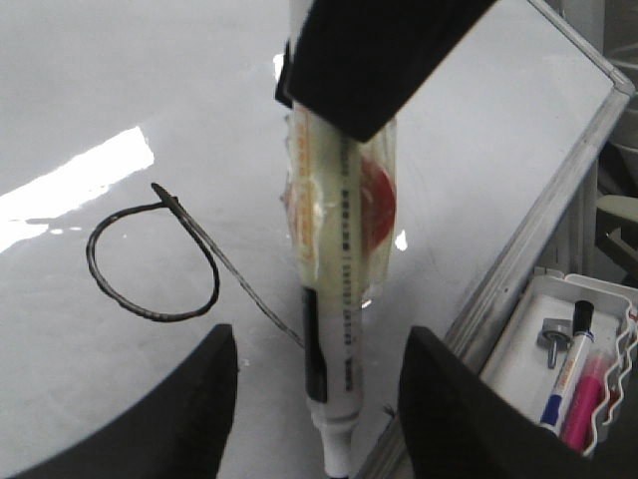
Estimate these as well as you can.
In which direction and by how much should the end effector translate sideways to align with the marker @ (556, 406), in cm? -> 18.6 centimetres to the right
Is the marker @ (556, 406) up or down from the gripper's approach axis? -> down
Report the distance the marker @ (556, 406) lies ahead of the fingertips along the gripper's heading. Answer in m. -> 0.208 metres
